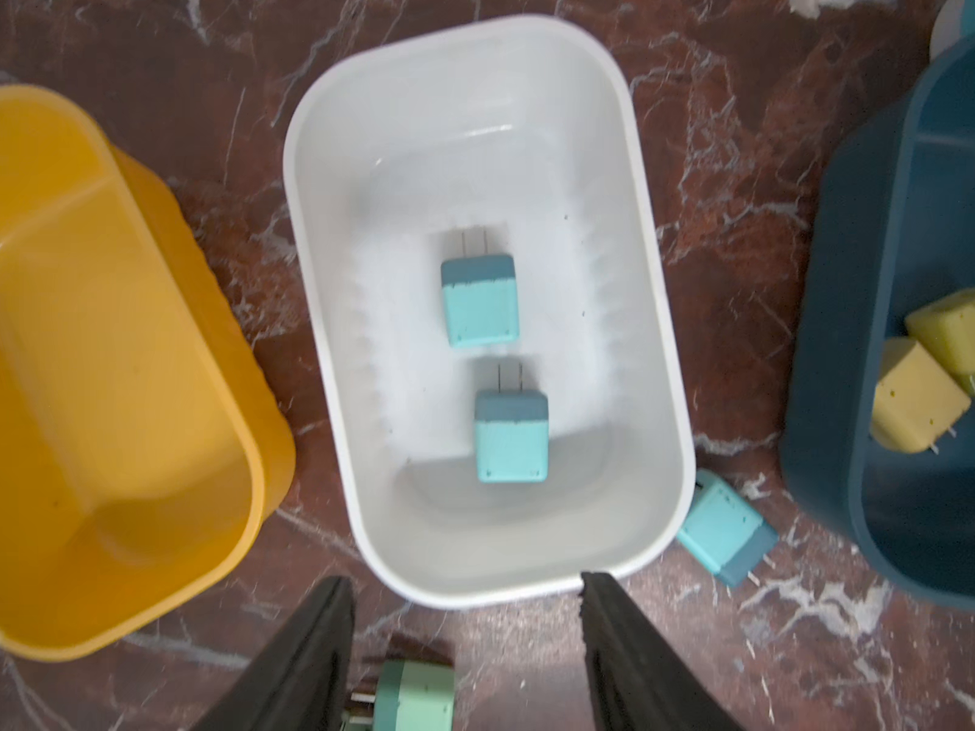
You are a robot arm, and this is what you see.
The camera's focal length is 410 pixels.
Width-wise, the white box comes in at 0.162 meters.
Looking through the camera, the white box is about 0.190 meters away.
